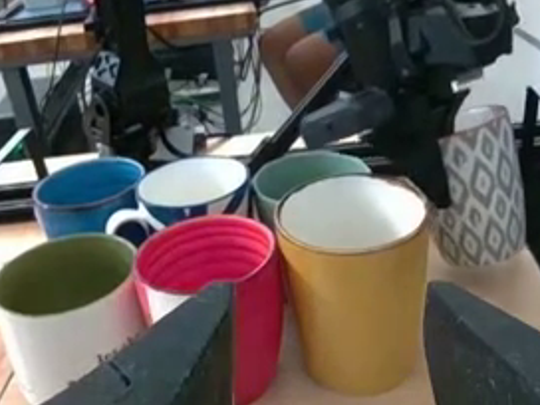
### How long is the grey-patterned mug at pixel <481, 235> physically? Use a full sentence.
The estimated length of the grey-patterned mug at pixel <481, 235> is 117 millimetres.

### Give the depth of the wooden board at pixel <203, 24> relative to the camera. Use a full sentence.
As far as I can tell, the wooden board at pixel <203, 24> is 1708 millimetres from the camera.

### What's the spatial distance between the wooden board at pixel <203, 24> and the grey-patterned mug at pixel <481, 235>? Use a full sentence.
The Euclidean distance from the wooden board at pixel <203, 24> to the grey-patterned mug at pixel <481, 235> measures 1374 millimetres.

